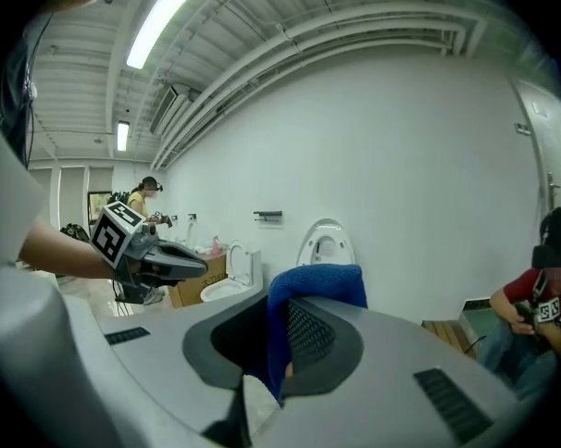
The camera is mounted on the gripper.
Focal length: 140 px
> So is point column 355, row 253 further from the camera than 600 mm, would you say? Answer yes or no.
Yes
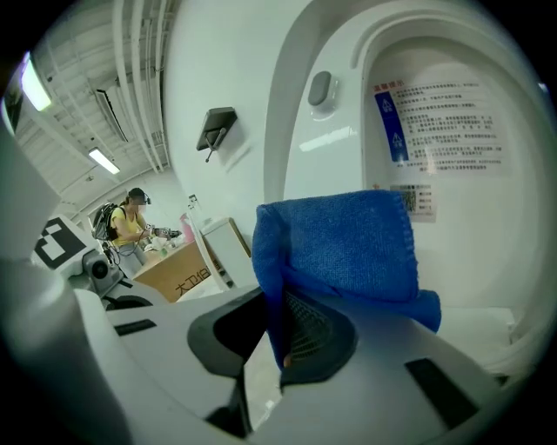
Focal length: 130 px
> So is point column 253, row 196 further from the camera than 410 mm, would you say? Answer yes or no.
Yes
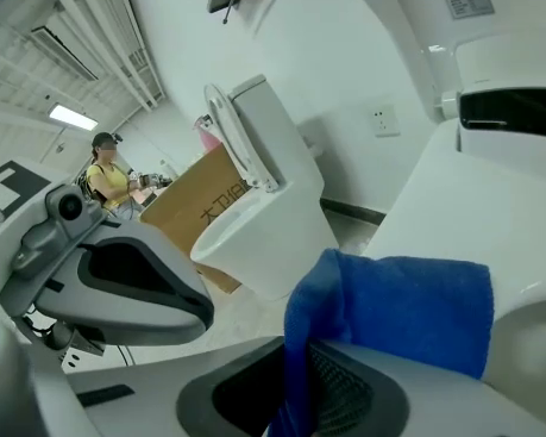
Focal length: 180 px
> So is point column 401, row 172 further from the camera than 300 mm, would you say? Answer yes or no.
Yes
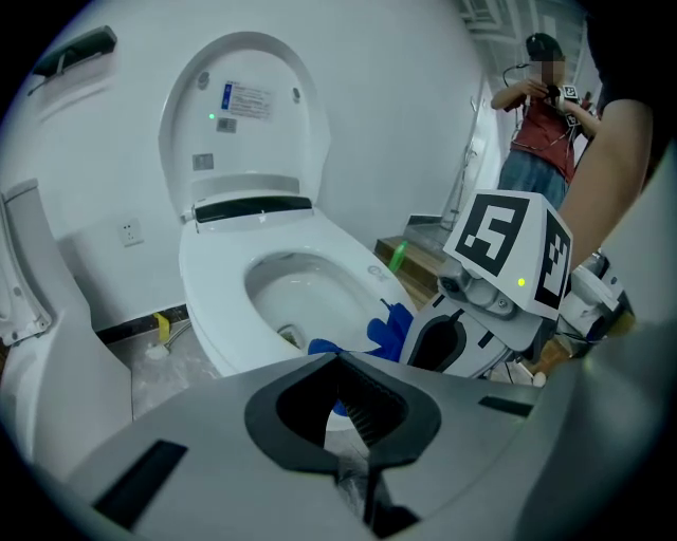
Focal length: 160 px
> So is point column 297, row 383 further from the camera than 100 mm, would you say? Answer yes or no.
No
